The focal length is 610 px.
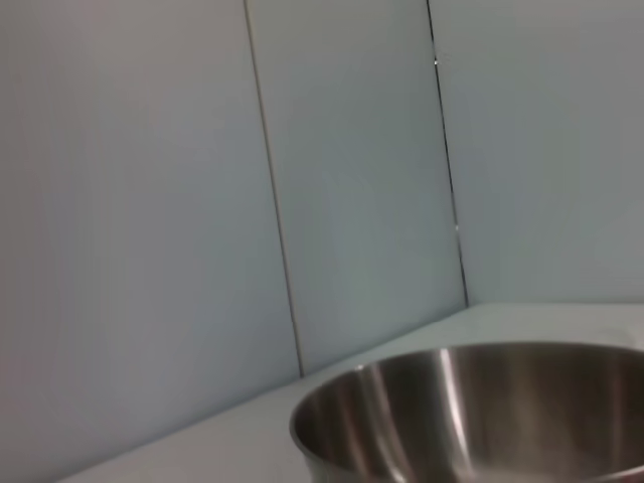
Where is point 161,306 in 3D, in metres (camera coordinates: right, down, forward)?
(-0.153, 0.062, 0.613)

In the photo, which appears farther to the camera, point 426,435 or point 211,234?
point 211,234

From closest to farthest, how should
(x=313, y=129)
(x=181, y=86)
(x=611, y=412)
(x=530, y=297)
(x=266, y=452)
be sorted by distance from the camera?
(x=611, y=412) → (x=266, y=452) → (x=181, y=86) → (x=313, y=129) → (x=530, y=297)

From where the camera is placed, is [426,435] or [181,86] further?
[181,86]

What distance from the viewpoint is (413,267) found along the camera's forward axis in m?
0.894

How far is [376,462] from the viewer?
1.240 feet

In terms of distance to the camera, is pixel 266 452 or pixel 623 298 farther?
pixel 623 298

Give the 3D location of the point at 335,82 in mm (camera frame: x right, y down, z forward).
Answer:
(26, -212, 801)

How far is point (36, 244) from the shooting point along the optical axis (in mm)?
539

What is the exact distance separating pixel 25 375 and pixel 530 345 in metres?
0.410

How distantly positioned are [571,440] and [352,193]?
0.487 m

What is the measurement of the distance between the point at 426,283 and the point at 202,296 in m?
0.389

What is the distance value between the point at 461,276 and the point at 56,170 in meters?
0.640

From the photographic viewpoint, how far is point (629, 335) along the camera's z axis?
0.692m

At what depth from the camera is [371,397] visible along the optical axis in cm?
39.2

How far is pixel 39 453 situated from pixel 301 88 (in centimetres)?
48.9

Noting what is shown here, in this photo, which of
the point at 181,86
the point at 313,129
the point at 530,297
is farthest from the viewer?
the point at 530,297

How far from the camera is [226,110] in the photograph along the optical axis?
2.229ft

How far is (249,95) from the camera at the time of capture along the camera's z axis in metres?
0.702

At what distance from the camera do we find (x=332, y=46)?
0.799 m

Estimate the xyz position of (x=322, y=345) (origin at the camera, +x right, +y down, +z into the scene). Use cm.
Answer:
(0.9, 12.6, 76.1)

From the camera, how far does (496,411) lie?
40.4 centimetres

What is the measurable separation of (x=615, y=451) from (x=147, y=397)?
417 millimetres
